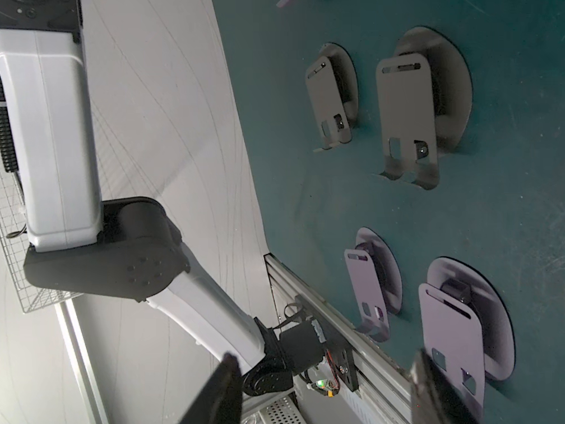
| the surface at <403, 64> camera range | 24.3 cm |
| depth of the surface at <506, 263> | 23.6 cm |
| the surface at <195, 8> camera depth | 75.6 cm |
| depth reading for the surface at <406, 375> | 41.1 cm |
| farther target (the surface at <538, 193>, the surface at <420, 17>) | the surface at <420, 17> |
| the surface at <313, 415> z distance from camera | 83.6 cm |
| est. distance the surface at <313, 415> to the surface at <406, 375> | 48.7 cm |
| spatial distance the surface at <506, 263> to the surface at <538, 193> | 5.4 cm |
